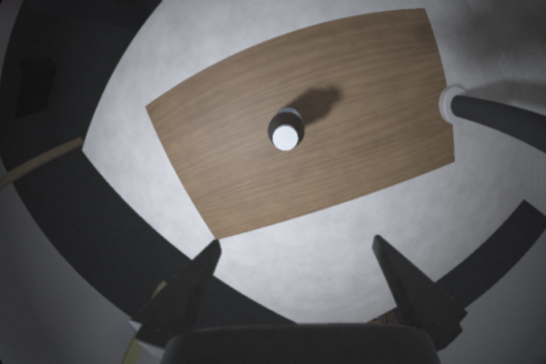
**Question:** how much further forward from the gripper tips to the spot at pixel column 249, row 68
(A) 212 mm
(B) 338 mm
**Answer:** (B) 338 mm

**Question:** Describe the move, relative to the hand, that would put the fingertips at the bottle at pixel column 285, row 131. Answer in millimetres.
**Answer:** 10 mm to the left, then 16 mm up, then 184 mm forward.

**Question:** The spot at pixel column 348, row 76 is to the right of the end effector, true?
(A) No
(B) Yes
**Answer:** (B) Yes

